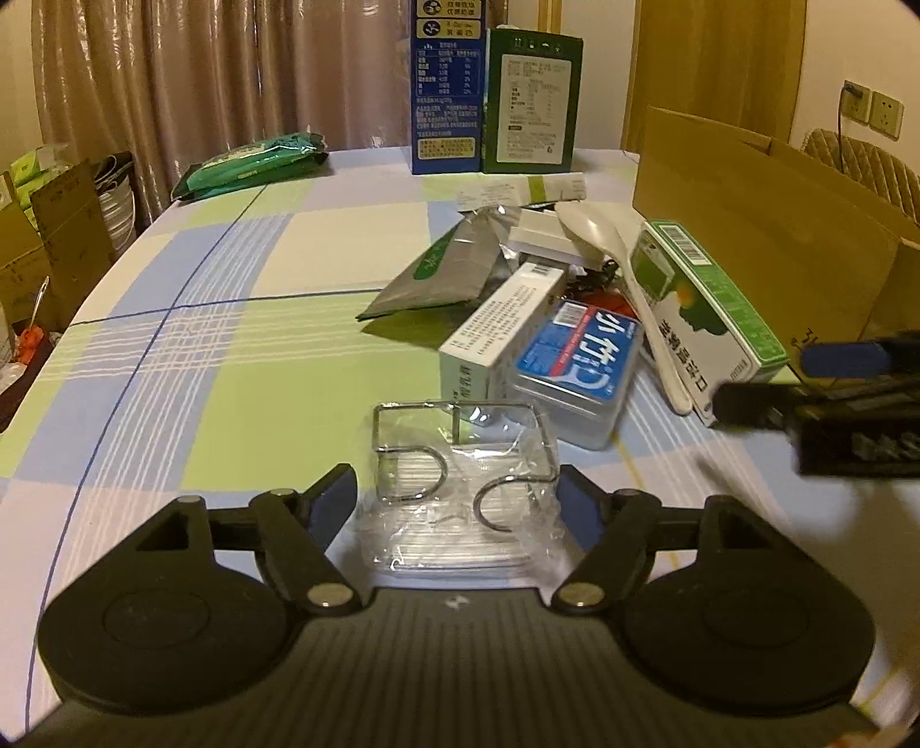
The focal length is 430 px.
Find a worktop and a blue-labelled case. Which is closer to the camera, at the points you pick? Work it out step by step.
Worktop: pixel (230, 357), depth ≈ 24.7 cm
Blue-labelled case: pixel (578, 360), depth ≈ 20.0 cm
Comparison: 20.0 < 24.7
Closer: blue-labelled case
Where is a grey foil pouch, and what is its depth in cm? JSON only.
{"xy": [443, 277], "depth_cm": 25.2}
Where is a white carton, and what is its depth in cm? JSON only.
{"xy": [498, 334], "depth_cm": 20.3}
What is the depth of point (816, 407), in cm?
9.8
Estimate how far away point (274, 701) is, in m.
0.037
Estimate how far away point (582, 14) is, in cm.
67.3
